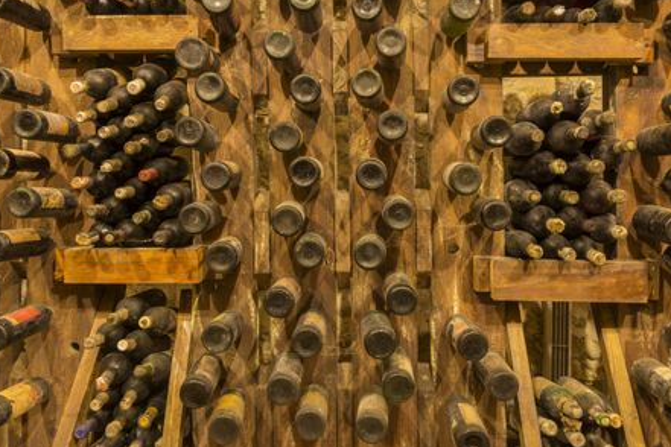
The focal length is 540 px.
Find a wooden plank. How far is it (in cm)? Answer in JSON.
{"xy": [562, 280], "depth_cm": 122.1}
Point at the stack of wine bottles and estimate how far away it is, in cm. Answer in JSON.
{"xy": [563, 178], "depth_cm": 122.8}
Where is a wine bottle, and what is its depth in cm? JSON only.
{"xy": [11, 403], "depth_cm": 121.1}
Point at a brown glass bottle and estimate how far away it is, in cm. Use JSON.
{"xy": [14, 326], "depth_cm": 122.9}
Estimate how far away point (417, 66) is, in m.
1.30
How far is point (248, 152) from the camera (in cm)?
133.0
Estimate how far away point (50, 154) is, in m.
1.35
